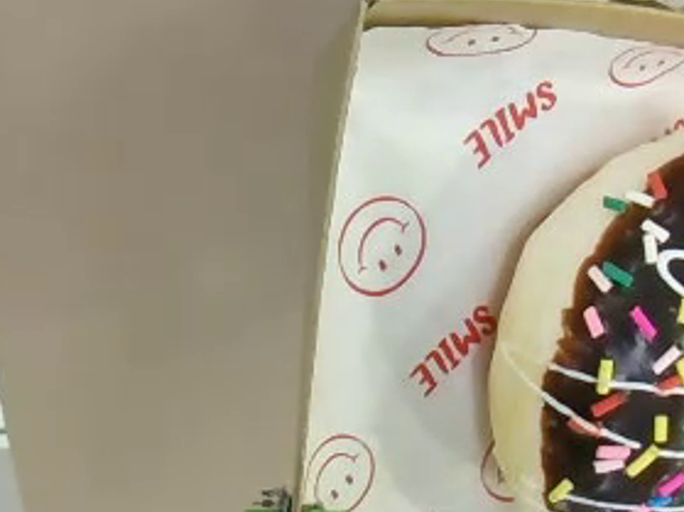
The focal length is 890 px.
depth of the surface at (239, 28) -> 0.431 metres.
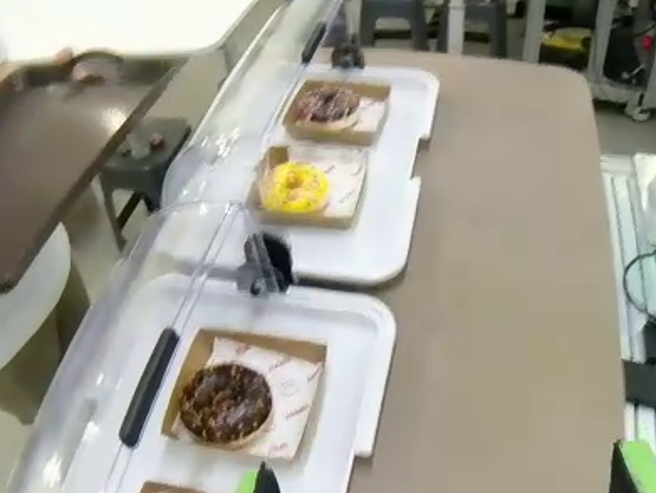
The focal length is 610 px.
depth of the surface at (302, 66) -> 0.696 metres.
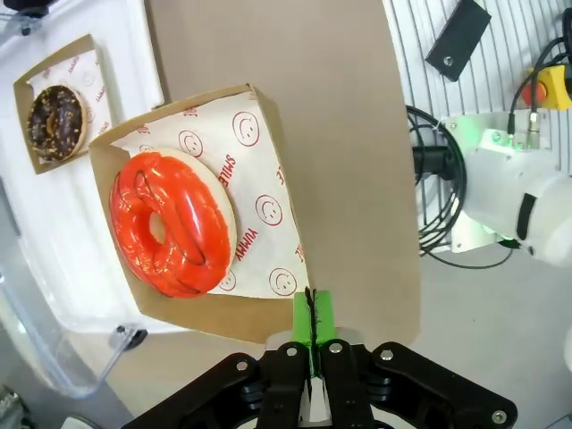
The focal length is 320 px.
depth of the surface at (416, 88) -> 0.446 metres.
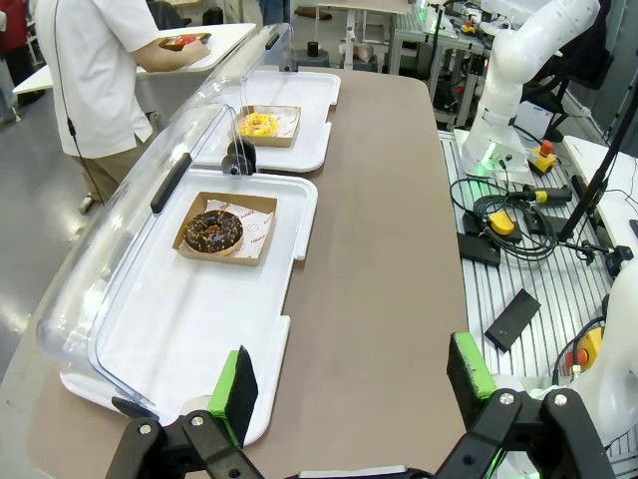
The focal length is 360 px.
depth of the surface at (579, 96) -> 3.056 metres.
